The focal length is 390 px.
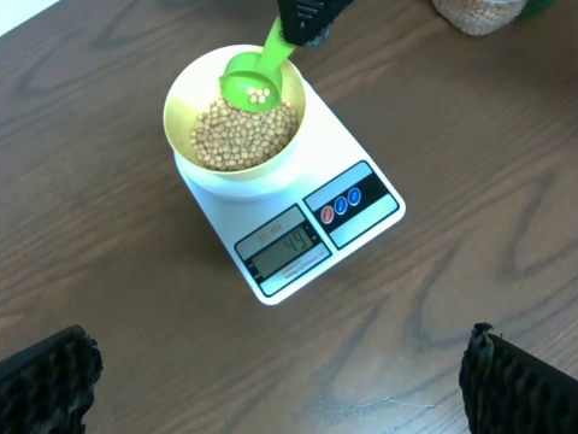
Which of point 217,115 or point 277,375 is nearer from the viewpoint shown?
point 277,375

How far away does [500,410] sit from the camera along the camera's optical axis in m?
0.08

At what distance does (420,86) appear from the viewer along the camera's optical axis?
1.298ft

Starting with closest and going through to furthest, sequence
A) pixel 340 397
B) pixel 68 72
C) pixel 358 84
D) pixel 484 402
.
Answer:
1. pixel 484 402
2. pixel 340 397
3. pixel 358 84
4. pixel 68 72

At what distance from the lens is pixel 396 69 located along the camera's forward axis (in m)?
0.41

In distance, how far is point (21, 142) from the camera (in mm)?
426

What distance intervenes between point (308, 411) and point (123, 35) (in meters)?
0.45

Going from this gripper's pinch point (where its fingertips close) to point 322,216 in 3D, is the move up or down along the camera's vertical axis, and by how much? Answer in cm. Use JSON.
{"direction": "up", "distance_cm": 3.4}

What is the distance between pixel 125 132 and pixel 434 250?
332 millimetres

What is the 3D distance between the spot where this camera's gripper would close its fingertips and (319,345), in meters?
0.24

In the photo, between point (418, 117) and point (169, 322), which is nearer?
point (169, 322)

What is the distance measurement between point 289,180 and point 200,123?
95 millimetres

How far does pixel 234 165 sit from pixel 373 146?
0.14 metres

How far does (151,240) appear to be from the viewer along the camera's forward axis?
371mm

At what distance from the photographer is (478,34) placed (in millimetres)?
402

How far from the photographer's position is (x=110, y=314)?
0.35 meters

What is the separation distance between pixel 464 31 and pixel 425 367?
0.33 metres

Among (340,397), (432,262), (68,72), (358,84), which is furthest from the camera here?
(68,72)

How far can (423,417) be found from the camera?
300mm

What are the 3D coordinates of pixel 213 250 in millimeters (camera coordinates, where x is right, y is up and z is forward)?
(-70, -31, 362)

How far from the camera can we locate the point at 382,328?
324 mm

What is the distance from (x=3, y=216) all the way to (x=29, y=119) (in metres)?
0.12

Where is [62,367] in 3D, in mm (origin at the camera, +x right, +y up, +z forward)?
(-48, -32, 81)

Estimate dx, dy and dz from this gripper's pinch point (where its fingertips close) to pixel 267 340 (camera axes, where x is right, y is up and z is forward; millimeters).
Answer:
(-16, -71, 235)

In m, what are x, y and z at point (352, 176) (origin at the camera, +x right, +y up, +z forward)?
(0.056, 0.036, 0.349)

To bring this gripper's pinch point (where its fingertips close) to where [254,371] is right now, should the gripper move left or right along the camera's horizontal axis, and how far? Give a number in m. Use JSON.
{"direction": "left", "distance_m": 0.026}

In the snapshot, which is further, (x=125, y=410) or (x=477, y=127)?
(x=477, y=127)
